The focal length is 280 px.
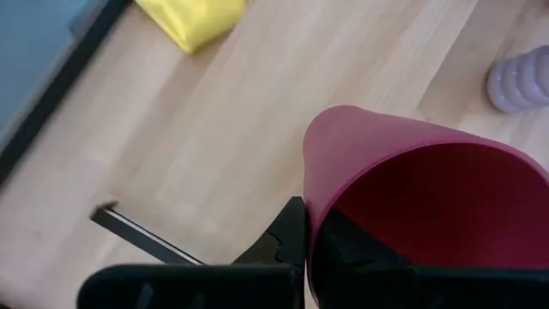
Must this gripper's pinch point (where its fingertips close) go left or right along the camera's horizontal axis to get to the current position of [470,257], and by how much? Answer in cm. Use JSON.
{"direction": "right", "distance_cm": 7.2}

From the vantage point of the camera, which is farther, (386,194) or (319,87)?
(319,87)

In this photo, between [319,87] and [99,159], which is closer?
[319,87]

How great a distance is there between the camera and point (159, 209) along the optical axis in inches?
9.59

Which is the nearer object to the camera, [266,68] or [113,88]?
[266,68]

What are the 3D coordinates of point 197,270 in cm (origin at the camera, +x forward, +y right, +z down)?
(3.4, -1.0, 1.4)

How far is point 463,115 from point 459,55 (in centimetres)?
9.8

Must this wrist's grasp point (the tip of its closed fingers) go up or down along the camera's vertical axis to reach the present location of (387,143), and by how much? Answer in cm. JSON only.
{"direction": "up", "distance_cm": 2.3}

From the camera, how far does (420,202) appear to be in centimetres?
14.5

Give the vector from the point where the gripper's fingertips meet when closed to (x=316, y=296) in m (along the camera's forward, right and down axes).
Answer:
(-0.027, 0.002, 0.022)

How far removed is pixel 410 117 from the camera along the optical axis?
0.280 metres

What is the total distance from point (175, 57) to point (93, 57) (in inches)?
4.18

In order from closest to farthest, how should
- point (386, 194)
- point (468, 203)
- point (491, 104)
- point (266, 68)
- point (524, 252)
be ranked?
point (524, 252) < point (468, 203) < point (386, 194) < point (266, 68) < point (491, 104)

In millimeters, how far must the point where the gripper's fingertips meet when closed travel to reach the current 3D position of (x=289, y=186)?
154

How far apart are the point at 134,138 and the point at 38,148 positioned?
0.394ft

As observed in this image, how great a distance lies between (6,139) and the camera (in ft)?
1.161

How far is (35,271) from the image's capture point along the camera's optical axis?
362 mm

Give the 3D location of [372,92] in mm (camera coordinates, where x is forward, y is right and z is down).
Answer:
(274, 95, -65)

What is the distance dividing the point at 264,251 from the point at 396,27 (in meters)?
0.295

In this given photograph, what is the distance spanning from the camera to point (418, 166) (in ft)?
0.487

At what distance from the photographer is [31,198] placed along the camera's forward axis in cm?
36.0

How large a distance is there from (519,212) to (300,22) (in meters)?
0.228

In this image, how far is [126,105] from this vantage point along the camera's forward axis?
378 millimetres

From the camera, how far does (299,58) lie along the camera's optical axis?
0.261 m

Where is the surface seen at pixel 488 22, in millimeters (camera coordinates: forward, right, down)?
(453, 349, -223)

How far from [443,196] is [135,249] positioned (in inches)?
15.08

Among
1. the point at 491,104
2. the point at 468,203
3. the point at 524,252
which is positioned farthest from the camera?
the point at 491,104
